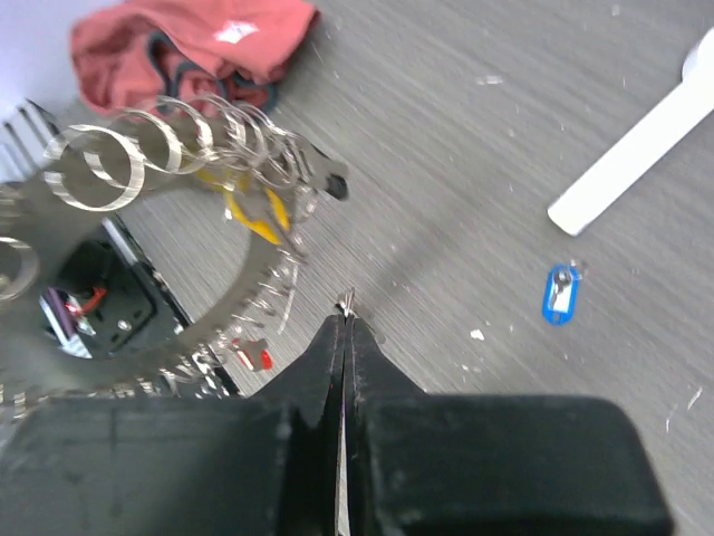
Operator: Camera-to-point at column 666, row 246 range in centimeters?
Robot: 33.4 centimeters
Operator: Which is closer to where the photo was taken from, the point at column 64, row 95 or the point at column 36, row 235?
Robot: the point at column 36, row 235
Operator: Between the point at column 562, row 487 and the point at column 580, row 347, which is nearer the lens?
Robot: the point at column 562, row 487
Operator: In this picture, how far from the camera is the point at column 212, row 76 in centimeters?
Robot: 44.0 centimeters
